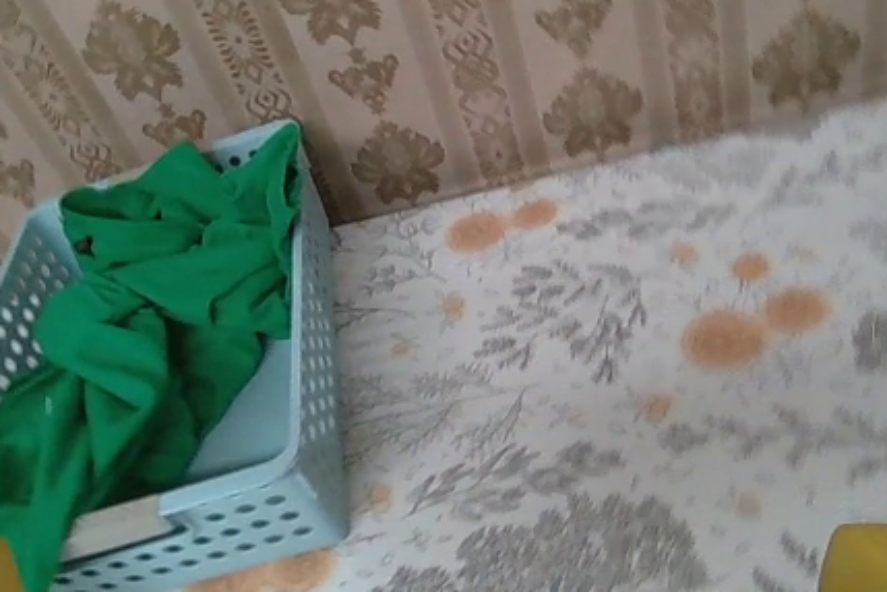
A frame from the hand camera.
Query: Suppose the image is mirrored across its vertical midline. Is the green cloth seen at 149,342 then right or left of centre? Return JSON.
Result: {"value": "right"}
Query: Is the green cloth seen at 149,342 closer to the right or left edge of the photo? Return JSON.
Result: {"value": "left"}
